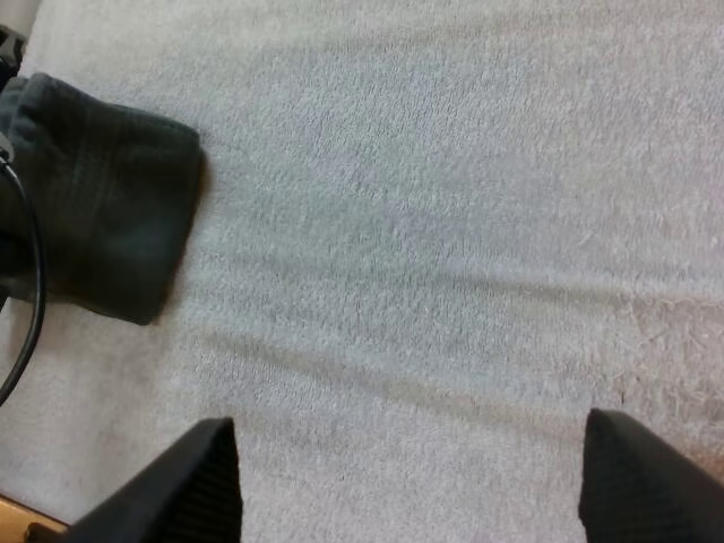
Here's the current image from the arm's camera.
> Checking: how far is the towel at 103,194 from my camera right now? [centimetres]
The depth is 52.1 centimetres.
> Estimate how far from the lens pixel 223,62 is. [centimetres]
Estimated at 53.5 centimetres.
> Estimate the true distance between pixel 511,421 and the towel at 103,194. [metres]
Approximately 0.345 metres.
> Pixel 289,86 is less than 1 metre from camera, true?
Yes
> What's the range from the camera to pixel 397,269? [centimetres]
Its depth is about 42.0 centimetres.
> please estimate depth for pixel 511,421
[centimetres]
The depth is 36.6 centimetres.
